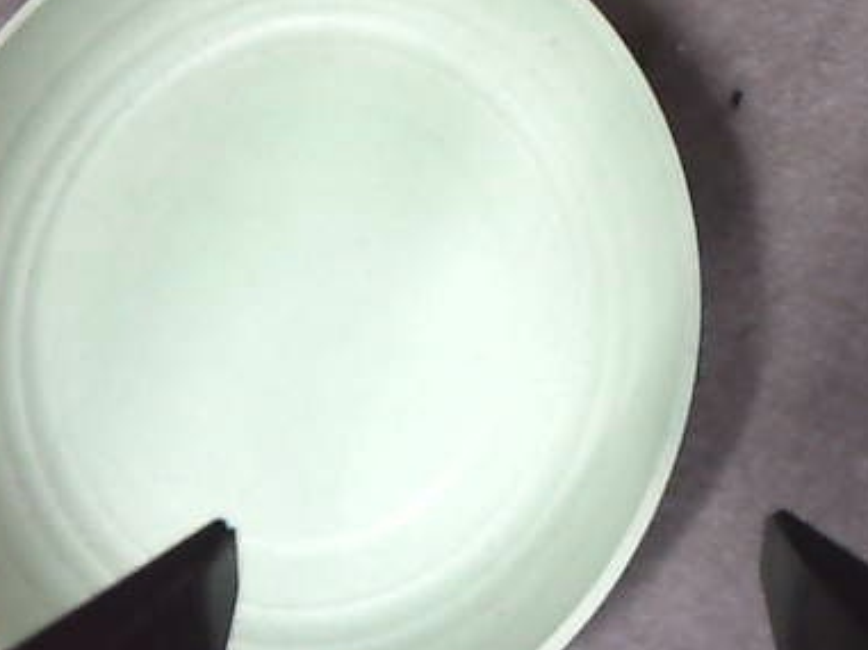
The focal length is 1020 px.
[INFO] Euclidean distance to the plate at (295, 238) from fingertips: 6in
